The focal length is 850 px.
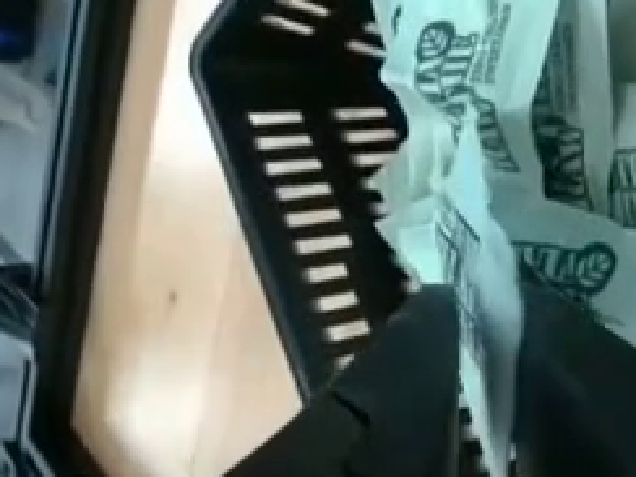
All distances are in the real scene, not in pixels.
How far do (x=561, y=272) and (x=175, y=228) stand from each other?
0.731 ft

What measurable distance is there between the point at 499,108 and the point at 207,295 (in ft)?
0.638

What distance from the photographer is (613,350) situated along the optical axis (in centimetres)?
8.3

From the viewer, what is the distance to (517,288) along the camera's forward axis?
105 millimetres

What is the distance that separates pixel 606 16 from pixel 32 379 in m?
0.327

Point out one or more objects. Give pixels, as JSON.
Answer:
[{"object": "sachet", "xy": [473, 290]}]

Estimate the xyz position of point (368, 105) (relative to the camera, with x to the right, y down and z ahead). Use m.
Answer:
(0.013, -0.034, 0.216)

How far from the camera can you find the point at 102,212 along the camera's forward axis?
368 millimetres

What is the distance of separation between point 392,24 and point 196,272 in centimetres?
16.0

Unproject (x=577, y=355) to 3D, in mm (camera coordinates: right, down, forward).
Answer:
(26, 12, 82)

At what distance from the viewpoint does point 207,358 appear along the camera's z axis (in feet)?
1.012

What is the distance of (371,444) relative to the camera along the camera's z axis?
0.066m

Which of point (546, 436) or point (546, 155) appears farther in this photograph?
point (546, 155)

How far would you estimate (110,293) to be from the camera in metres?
0.367

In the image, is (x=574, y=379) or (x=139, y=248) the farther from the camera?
(x=139, y=248)

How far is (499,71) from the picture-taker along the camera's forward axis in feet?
0.430

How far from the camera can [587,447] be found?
0.075m

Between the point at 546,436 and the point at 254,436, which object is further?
the point at 254,436
